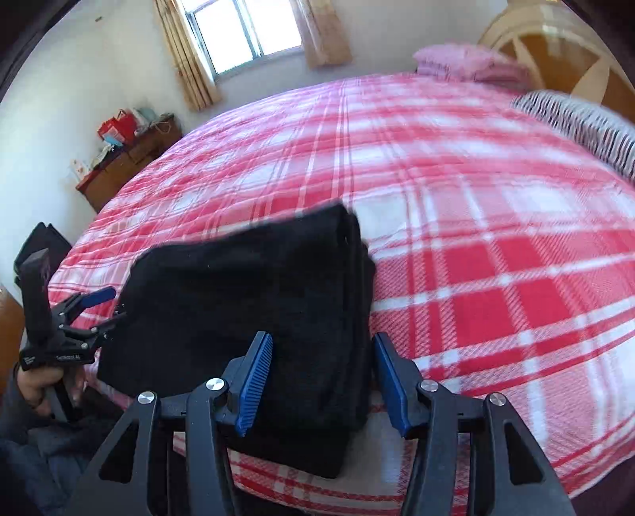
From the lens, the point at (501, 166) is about 202 millimetres away.
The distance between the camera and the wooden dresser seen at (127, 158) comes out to 1454 millimetres.
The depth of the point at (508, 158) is 216 millimetres.
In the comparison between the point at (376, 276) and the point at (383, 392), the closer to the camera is the point at (383, 392).
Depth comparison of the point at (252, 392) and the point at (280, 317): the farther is the point at (280, 317).
